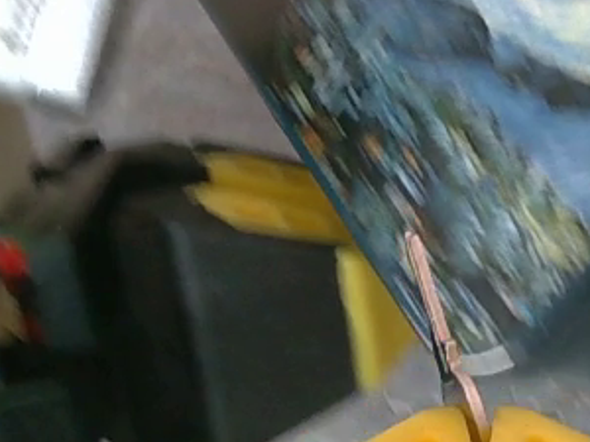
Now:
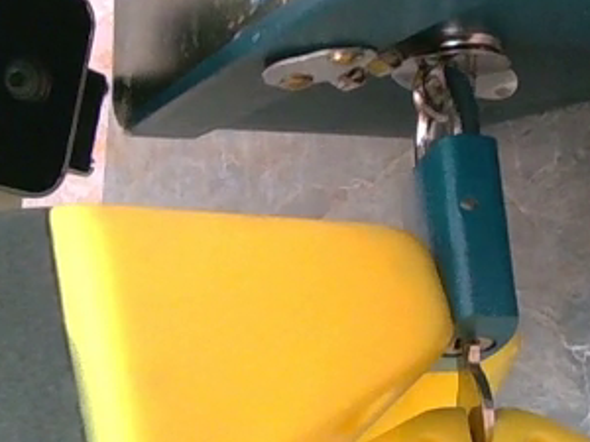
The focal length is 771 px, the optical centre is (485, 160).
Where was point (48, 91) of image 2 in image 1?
moved
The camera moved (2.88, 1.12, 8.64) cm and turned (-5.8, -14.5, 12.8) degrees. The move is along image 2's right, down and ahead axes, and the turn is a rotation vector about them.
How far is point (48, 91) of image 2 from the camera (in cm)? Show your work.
Match in image 1: it moved, so can't triangulate
Depth by eye ≈ 14.6 cm
